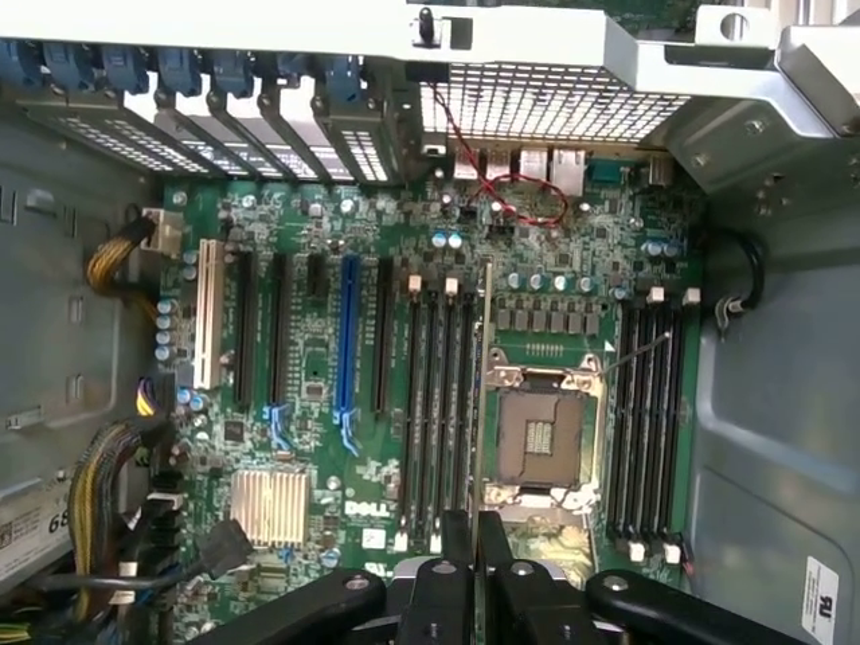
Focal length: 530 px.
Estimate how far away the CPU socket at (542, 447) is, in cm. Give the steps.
Real size ≈ 8.5 cm
Edge pixels: (539, 515), (547, 368)
Apparent size = √((547 - 539)² + (515 - 368)²) = 147 px
Depth = focal length · real size / apparent size = 530 · 8.5 / 147 = 30.6 cm
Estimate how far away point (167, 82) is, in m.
0.196
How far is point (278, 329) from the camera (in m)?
0.309
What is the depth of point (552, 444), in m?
0.314
